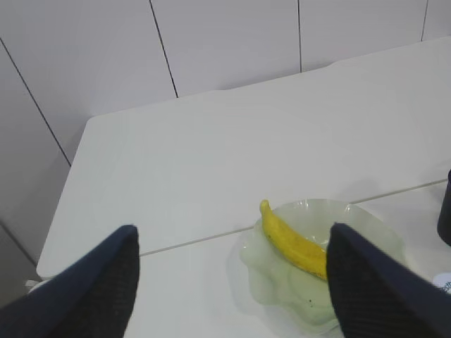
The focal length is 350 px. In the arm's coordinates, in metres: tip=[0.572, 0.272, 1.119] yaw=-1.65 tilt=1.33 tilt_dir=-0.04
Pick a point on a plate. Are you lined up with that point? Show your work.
Plate: pixel (367, 229)
Spot straight below the gripper: below the image
Gap right in the image ≈ 0.165 m
Gap up in the image ≈ 0.278 m
Image right, in the arm's axes = (cos(yaw), sin(yaw)) = (cos(-1.65), sin(-1.65)) = (-0.079, -0.997)
Image up, in the arm's axes = (-sin(yaw), cos(yaw)) = (0.997, -0.079)
Move = gap right · image right + gap up · image up = 0.165 · (-0.079, -0.997) + 0.278 · (0.997, -0.079) = (0.264, -0.186) m
Goal = tip + move = (0.572, 0.272) + (0.264, -0.186) = (0.836, 0.086) m
Length of the move = √(0.264² + (-0.186)²) = 0.323 m
Lined up (within 0.02 m)? 0.323 ≥ 0.02, so no
